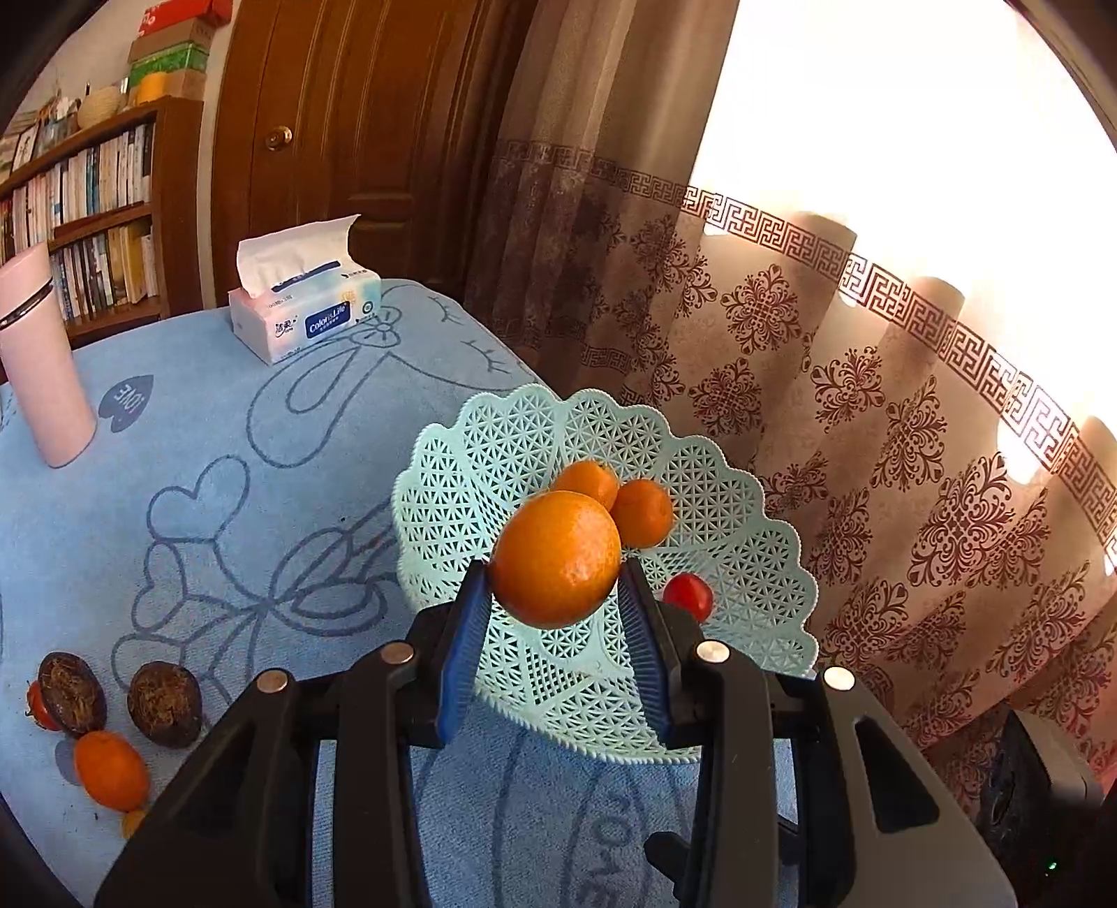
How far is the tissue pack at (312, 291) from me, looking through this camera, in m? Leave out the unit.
0.297
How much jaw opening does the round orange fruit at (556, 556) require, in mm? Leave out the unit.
33
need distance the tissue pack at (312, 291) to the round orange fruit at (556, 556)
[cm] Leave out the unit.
32.3
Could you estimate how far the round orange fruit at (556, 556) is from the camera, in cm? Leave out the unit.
10.6
